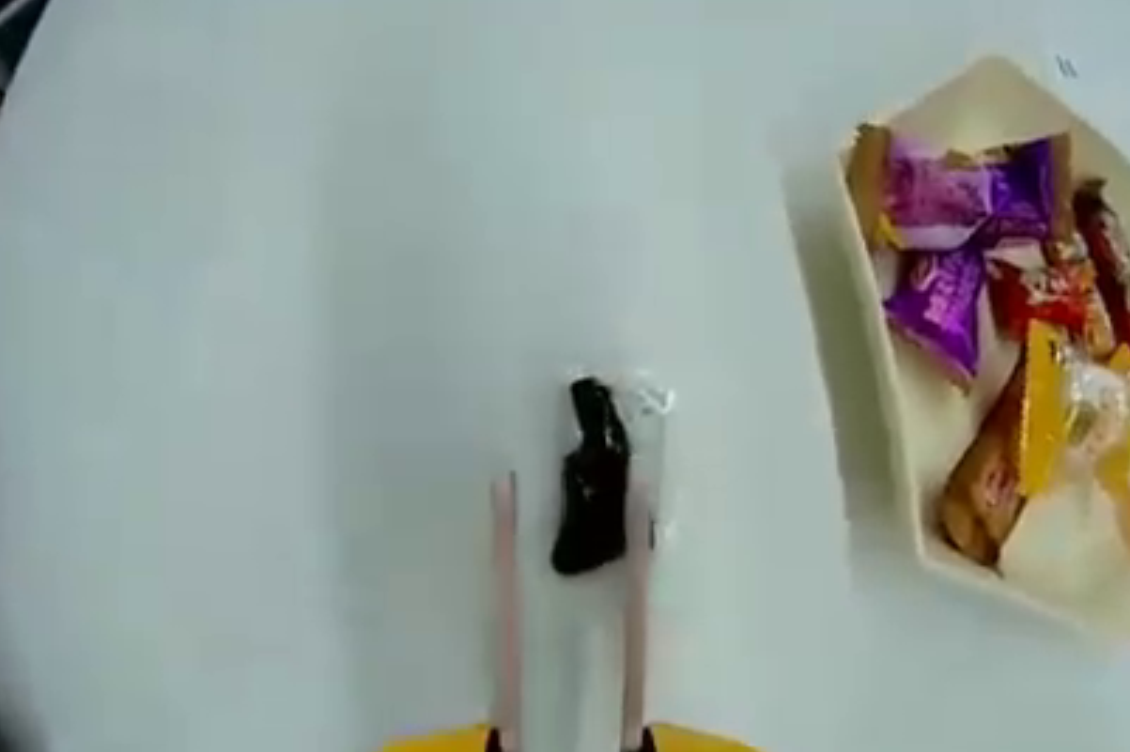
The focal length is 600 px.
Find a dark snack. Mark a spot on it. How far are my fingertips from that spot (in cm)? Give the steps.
Where the fingertips would meet: at (623, 691), depth ≈ 12.8 cm
Dark snack: at (593, 536), depth ≈ 16.1 cm
Ahead = object depth − fingertip depth = 16.1 − 12.8 = 3.3 cm
Right of the fingertips ≈ -0.6 cm
Down from the fingertips ≈ -3.1 cm
Distance = √(ahead² + right² + down²) = √(3.3² + (-0.6)² + (-3.1)²) = 4.6 cm
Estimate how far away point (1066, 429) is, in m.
0.13
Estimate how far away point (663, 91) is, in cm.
17.5
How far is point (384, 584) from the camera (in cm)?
16.3
